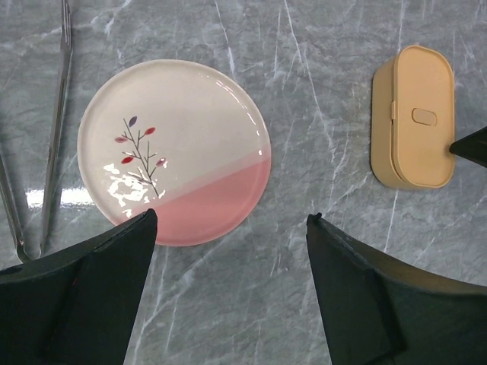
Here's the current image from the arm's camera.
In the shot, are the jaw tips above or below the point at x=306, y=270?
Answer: In the shot, the jaw tips are above the point at x=306, y=270.
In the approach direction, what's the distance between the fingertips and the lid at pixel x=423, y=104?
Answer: Approximately 10.0 in.
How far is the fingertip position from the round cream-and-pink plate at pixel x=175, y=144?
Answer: The round cream-and-pink plate at pixel x=175, y=144 is 8.2 in away.
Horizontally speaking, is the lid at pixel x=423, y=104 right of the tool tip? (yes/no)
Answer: Yes
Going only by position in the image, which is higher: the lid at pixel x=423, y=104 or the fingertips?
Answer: In the image, the lid at pixel x=423, y=104 appears higher than the fingertips.
